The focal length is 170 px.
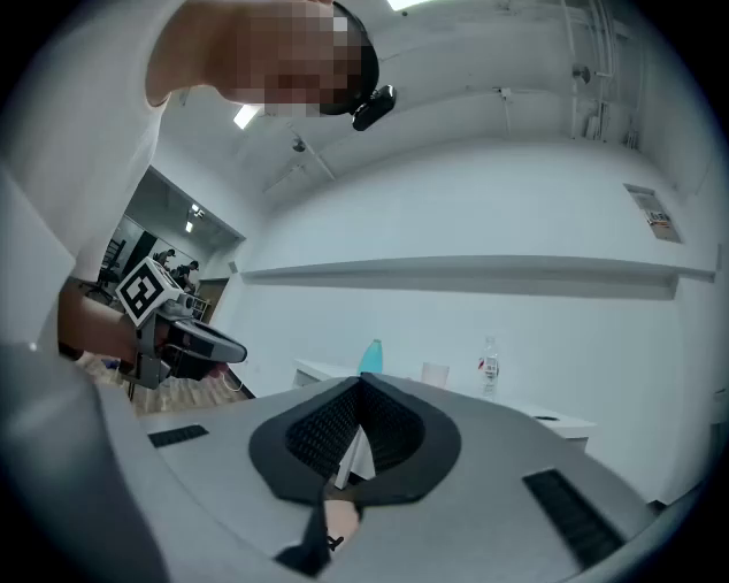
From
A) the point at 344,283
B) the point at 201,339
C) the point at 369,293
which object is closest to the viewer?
the point at 201,339

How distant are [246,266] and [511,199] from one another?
365.9 cm

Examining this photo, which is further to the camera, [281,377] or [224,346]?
[281,377]

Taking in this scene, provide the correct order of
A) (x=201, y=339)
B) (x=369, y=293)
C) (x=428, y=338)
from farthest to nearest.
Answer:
(x=369, y=293), (x=428, y=338), (x=201, y=339)

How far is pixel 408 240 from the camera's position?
119.5 centimetres

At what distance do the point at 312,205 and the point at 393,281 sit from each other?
194.5 centimetres

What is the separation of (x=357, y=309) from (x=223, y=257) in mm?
4456

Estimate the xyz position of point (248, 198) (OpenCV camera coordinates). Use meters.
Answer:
(-2.356, -1.912, 2.883)

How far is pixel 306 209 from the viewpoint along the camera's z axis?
244.1 centimetres

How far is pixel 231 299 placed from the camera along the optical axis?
2.629m

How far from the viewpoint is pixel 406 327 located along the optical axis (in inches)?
42.86

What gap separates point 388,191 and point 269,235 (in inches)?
90.04

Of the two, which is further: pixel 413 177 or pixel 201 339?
pixel 413 177

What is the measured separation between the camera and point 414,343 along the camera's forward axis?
1018 millimetres

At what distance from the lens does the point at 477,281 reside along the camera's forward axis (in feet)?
3.211

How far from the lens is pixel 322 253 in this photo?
1.655 metres

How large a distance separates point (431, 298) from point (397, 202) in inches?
37.08

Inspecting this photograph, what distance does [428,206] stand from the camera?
1260mm

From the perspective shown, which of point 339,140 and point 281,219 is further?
point 281,219

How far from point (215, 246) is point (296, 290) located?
4.565 m

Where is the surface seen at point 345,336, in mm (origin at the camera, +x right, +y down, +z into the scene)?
(-144, 342, 1288)

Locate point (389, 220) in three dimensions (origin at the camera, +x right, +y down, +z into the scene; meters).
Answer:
(0.212, -0.608, 1.407)

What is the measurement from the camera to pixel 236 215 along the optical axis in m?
2.732
